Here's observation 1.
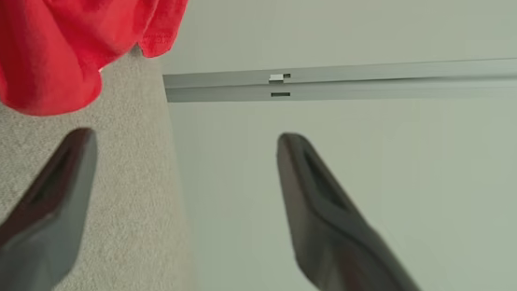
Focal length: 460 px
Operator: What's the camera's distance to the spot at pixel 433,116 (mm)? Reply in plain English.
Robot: Maybe 801 mm.
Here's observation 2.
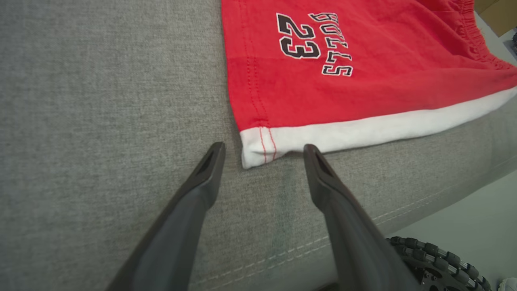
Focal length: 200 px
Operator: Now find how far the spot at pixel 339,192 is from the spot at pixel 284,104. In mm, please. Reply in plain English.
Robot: roughly 54 mm
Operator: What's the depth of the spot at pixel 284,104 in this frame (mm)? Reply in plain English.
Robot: That's 108 mm.
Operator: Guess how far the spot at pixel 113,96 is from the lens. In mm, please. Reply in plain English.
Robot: Approximately 87 mm.
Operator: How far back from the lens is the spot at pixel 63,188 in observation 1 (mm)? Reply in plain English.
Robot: The camera is 85 mm from the spot at pixel 63,188 in observation 1.
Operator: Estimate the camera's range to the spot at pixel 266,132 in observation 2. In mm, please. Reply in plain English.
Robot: Looks like 95 mm.
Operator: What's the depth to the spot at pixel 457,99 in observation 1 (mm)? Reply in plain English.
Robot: I'd say 780 mm.
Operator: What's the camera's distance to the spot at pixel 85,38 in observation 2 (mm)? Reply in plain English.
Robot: The depth is 90 mm.
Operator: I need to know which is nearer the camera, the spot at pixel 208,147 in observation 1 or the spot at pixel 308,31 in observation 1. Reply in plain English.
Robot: I'd say the spot at pixel 308,31 in observation 1.
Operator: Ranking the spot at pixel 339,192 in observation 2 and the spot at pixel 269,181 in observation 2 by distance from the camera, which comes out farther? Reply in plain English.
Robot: The spot at pixel 269,181 in observation 2 sits farther back.
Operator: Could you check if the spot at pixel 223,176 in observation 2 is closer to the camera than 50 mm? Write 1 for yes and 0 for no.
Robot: 0
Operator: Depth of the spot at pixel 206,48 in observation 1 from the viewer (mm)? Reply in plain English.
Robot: Close to 734 mm.
